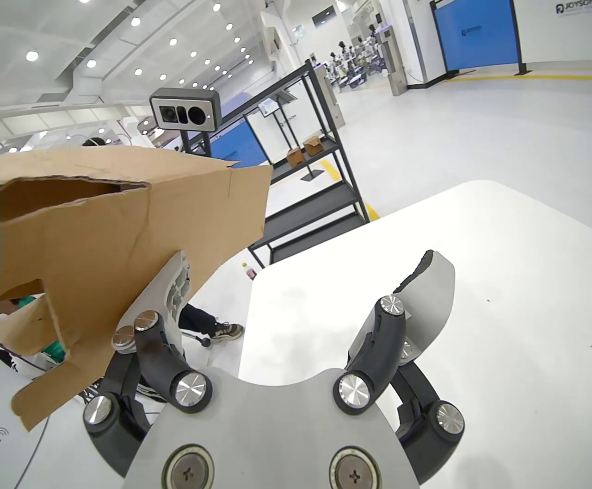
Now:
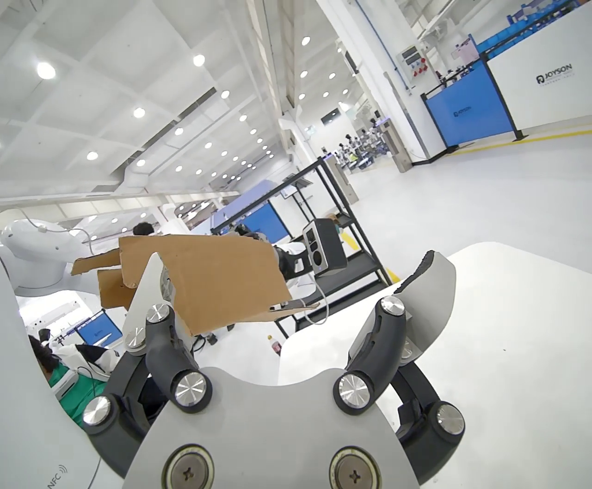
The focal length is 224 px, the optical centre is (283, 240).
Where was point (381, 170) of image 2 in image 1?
[373, 91]
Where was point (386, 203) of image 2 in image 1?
[376, 131]
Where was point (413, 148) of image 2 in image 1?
[412, 68]
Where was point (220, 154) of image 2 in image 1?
[189, 55]
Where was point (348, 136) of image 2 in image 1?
[341, 44]
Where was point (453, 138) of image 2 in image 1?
[454, 61]
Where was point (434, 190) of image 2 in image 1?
[428, 121]
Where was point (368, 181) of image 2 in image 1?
[358, 103]
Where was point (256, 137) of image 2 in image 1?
[233, 34]
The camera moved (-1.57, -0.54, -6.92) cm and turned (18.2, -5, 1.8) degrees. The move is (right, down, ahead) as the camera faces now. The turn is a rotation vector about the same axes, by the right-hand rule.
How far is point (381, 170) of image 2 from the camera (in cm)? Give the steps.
Match in image 1: (373, 91)
Lens distortion: too large to triangulate
Depth by eye ≈ 520.0 cm
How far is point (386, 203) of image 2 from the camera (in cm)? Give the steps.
Match in image 1: (376, 131)
Lens distortion: small
Corrected for the turn = (376, 131) rotated by (-18.2, 5, -1.8) degrees = (387, 204)
Shift in x = 387 − 386 = 1 px, too small to triangulate
Depth by eye ≈ 349.0 cm
